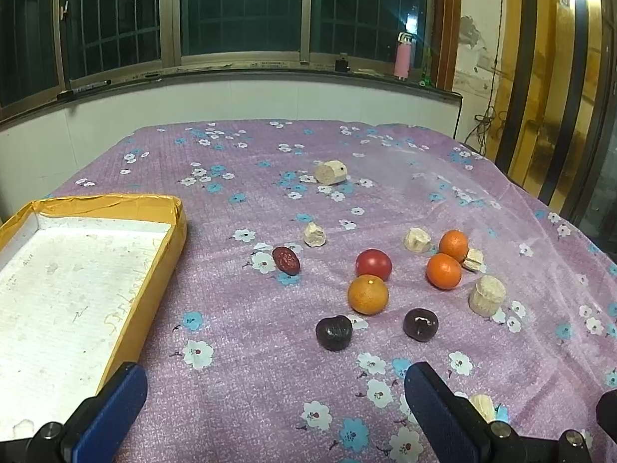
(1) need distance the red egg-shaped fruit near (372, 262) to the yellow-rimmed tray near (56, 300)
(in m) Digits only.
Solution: 0.281
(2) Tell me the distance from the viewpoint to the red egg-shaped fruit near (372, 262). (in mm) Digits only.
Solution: 248
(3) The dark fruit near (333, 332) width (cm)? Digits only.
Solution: 2.5
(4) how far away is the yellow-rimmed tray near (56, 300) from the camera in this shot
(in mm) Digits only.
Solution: 226
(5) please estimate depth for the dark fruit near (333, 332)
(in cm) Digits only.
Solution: 19.9
